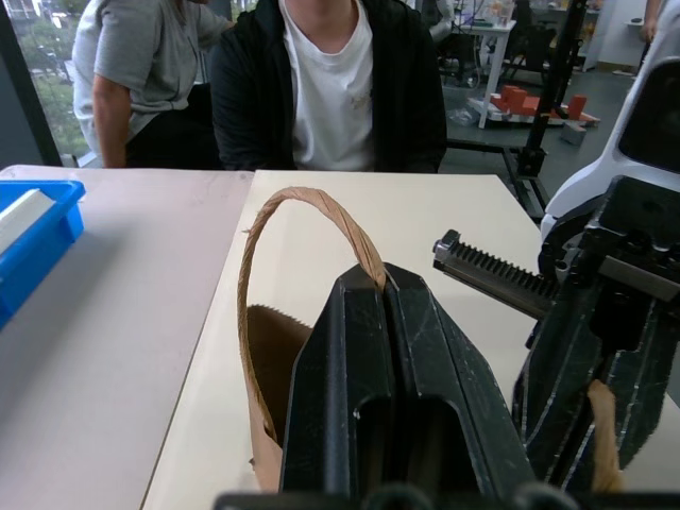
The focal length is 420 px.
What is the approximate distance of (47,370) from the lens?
1.129 feet

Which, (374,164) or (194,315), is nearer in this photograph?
(194,315)

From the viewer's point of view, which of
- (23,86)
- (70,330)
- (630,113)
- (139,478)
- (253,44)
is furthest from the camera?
(23,86)

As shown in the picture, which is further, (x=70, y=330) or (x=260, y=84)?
(x=260, y=84)

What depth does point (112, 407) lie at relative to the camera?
0.318m

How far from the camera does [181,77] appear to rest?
1.270 metres

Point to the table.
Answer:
(340, 189)

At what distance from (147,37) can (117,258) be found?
2.981ft

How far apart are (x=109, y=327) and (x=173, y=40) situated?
110.8cm

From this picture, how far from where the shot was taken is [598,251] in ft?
0.390

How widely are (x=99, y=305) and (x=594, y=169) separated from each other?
1.395 feet

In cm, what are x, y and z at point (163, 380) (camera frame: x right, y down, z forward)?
(-14.3, 10.1, 33.8)

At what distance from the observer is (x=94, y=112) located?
1.210 meters

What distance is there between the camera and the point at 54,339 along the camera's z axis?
1.221 ft

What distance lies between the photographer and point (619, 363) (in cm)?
10.3

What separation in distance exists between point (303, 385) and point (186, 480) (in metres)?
0.264

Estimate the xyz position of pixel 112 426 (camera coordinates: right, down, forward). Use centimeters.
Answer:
(-16.7, 12.5, 30.4)

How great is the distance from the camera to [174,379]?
340mm
